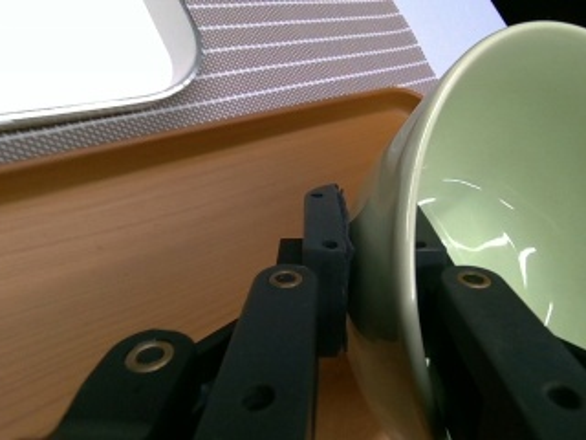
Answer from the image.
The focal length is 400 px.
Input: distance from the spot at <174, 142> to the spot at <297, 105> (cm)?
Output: I'd say 5.8 centimetres.
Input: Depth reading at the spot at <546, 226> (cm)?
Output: It's roughly 13.3 centimetres from the lens.
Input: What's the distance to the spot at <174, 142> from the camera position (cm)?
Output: Approximately 14.9 centimetres.
